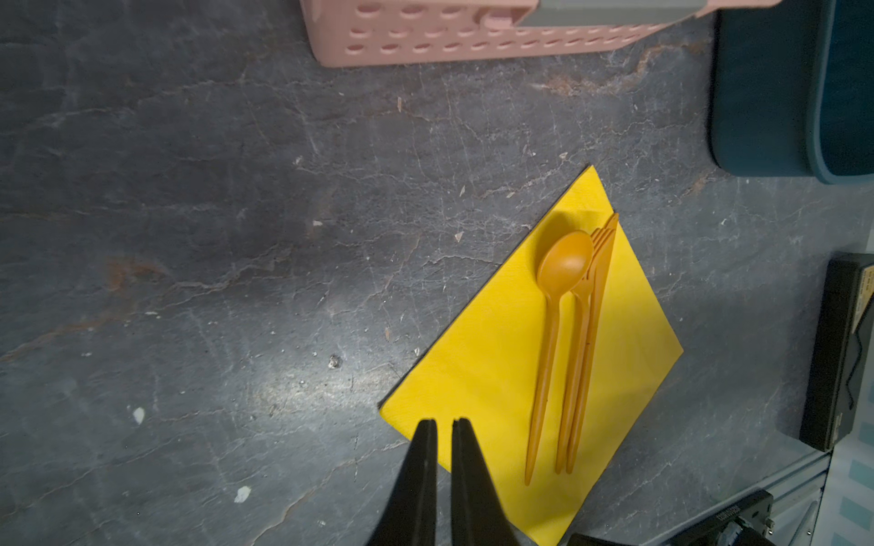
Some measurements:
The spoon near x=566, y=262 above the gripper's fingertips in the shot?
Yes
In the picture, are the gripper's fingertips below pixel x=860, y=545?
No
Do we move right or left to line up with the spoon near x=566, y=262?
Right
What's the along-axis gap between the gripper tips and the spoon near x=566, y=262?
~0.114 meters
